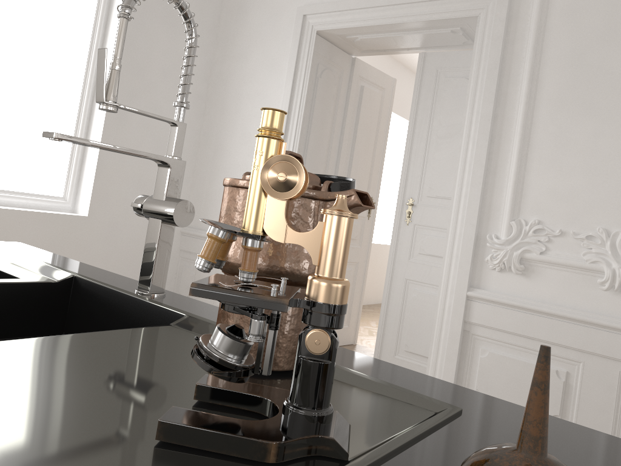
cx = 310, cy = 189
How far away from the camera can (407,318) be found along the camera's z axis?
3.85 meters

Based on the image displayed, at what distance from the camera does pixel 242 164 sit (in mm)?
4181

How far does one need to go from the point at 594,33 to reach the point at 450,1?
860 mm

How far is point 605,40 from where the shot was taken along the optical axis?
2799mm

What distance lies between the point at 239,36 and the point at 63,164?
66.5 inches

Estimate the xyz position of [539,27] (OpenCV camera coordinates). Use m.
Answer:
(1.28, -0.90, 2.99)

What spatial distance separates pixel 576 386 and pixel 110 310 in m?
2.50

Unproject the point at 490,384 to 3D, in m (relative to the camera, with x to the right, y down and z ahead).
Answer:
(0.97, 1.05, 2.89)

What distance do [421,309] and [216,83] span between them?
2433 mm

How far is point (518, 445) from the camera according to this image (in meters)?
0.39

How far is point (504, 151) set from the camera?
3.03 meters

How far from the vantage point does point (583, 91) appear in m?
2.83

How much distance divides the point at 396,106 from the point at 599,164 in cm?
462

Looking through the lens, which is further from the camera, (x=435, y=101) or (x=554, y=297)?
(x=435, y=101)

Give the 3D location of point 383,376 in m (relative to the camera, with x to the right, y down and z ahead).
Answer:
(0.10, 0.25, 0.72)

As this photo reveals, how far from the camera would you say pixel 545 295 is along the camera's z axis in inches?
111

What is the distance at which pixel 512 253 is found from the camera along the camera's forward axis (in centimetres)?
290

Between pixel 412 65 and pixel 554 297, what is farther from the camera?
pixel 412 65

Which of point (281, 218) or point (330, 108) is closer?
point (281, 218)

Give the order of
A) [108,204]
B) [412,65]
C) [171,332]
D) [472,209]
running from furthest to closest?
[412,65], [108,204], [472,209], [171,332]

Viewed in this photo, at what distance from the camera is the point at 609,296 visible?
2.64 meters

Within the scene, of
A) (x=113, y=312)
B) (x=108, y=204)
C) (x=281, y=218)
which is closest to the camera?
(x=281, y=218)

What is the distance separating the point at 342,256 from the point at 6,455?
30cm
